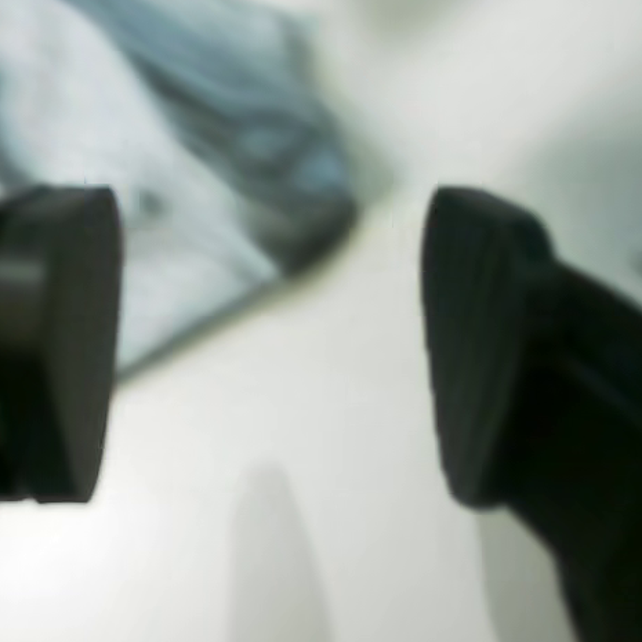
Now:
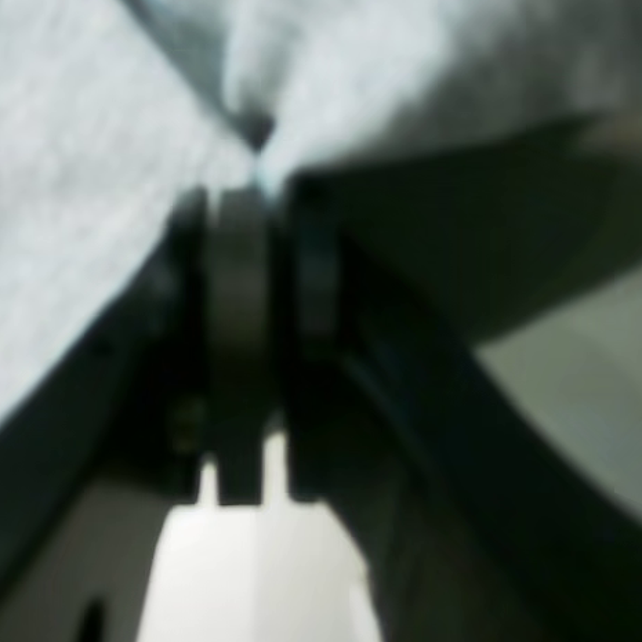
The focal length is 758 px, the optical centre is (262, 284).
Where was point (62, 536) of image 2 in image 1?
on the gripper
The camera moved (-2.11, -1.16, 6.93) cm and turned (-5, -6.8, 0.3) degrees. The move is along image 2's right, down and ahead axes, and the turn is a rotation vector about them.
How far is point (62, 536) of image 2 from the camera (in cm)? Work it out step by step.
Match in image 1: it moves with the camera, so can't triangulate
Depth by eye ≈ 6.2 cm
